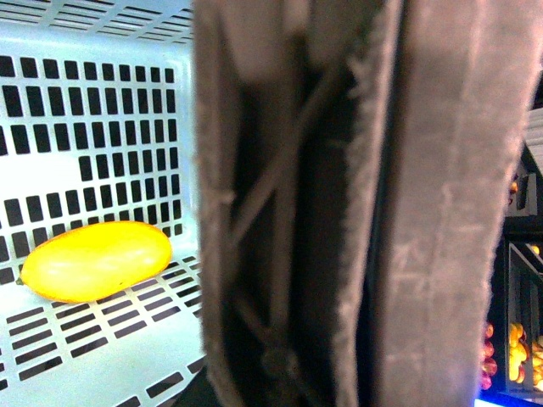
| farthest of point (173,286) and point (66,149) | Point (173,286). |
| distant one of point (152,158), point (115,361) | Point (152,158). |
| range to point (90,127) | 27.1 cm. |
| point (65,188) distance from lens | 27.1 cm. |
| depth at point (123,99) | 28.1 cm. |
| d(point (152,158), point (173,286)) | 12.0 cm. |
